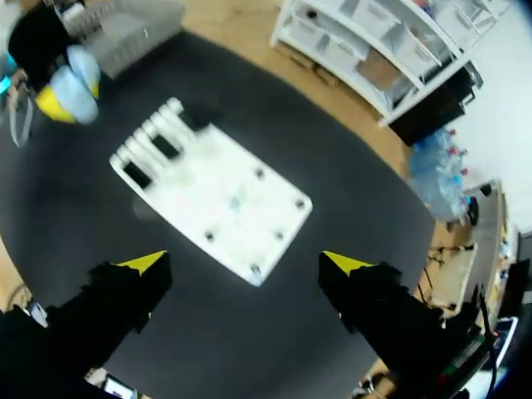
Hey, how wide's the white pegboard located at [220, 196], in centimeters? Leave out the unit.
15.8
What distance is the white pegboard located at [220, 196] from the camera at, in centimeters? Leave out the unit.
30.0
